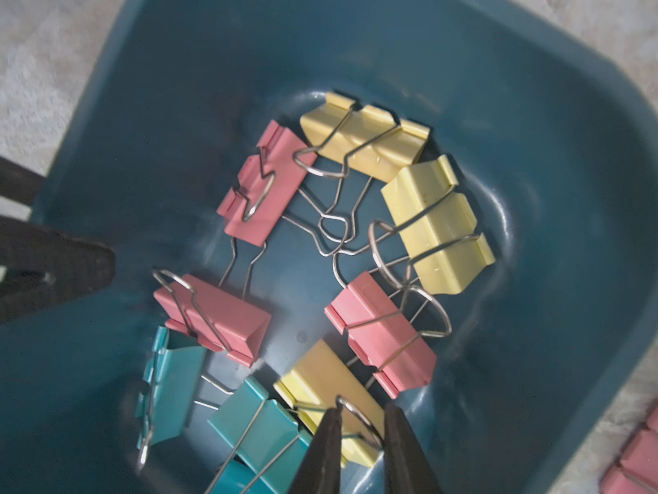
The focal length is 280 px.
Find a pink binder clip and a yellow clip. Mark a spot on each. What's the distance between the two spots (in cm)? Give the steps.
Pink binder clip: at (208, 314), depth ≈ 12.9 cm
Yellow clip: at (392, 151), depth ≈ 11.0 cm
Offset in the image plane ≈ 10.5 cm
Depth offset = 12.9 - 11.0 = 1.9 cm
Straight-line distance = sqrt(offset in the image plane^2 + depth offset^2) = sqrt(10.5^2 + 1.9^2) = 10.7 cm
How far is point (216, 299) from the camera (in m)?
0.135
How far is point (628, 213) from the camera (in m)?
0.070
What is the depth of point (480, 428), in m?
0.095
